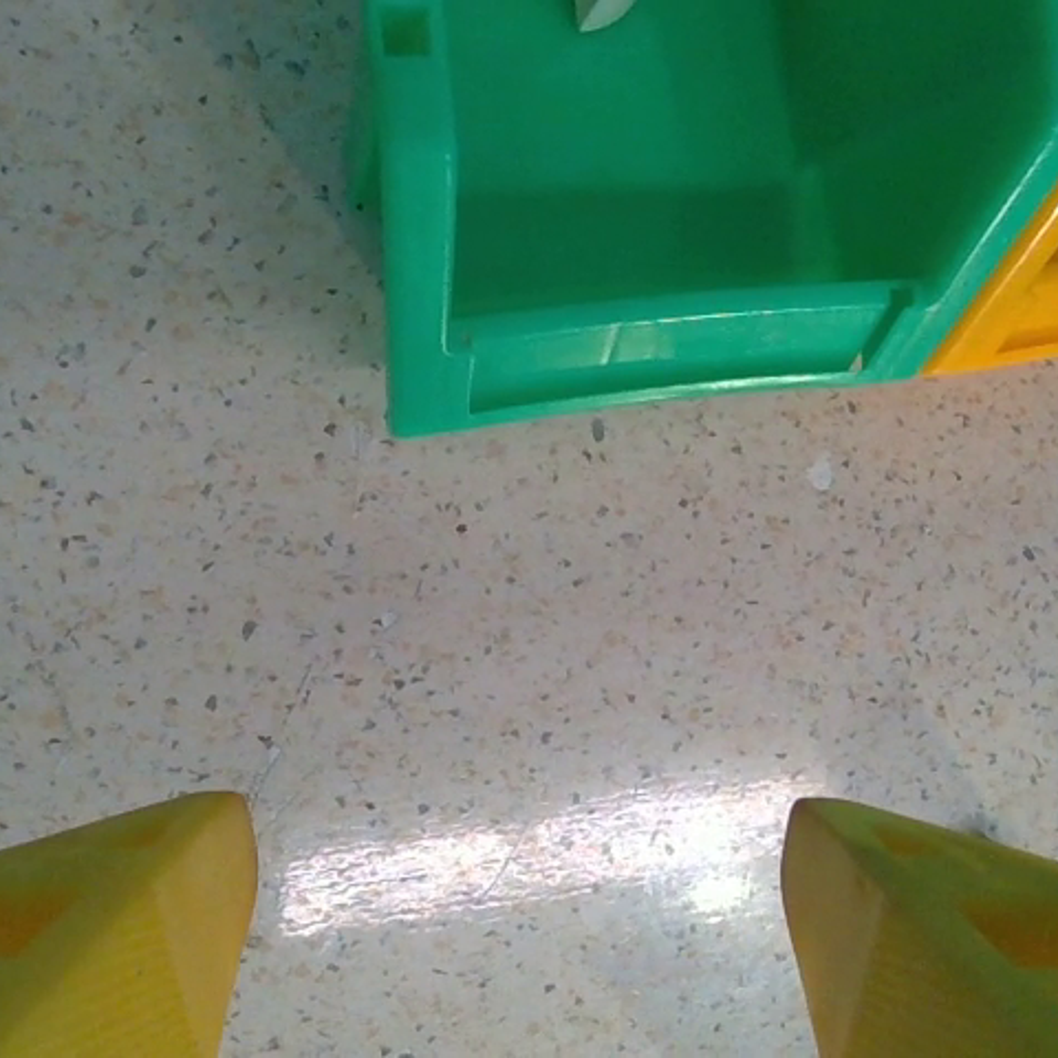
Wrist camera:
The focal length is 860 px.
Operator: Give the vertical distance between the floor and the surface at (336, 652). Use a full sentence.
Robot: Measured up from the floor, the surface at (336, 652) is at 0.0 cm.
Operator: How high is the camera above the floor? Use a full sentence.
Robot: The camera is 20.1 cm above the floor.
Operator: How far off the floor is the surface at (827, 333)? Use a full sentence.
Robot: Measured up from the floor, the surface at (827, 333) is at 4.2 cm.
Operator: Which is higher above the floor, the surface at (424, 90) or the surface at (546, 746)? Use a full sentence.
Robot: Of the surface at (424, 90) and the surface at (546, 746), the surface at (424, 90) is higher.
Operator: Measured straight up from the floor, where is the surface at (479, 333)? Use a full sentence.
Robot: Measured up from the floor, the surface at (479, 333) is at 4.7 cm.
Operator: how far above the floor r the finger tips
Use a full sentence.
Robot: The fingertips are 11.5 cm off the floor.
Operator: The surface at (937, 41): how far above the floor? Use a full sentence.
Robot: Relative to the floor, the height of the surface at (937, 41) is 4.6 cm.
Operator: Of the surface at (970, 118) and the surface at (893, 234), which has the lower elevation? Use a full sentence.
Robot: Of the surface at (970, 118) and the surface at (893, 234), the surface at (893, 234) is lower.
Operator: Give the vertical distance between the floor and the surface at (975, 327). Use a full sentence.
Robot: Measured up from the floor, the surface at (975, 327) is at 4.5 cm.
